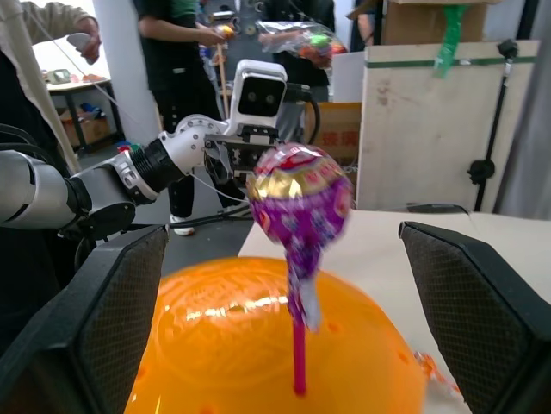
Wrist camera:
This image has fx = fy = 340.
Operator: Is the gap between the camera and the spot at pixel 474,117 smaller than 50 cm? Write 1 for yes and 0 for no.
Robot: 0
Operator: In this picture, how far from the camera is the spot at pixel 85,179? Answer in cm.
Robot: 35.9
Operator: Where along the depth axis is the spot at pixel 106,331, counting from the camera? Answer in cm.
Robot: 6.2
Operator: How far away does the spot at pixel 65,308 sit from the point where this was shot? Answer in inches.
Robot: 2.4
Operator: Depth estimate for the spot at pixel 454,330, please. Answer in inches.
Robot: 3.0
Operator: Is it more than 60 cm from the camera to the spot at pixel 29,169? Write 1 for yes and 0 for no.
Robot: 0
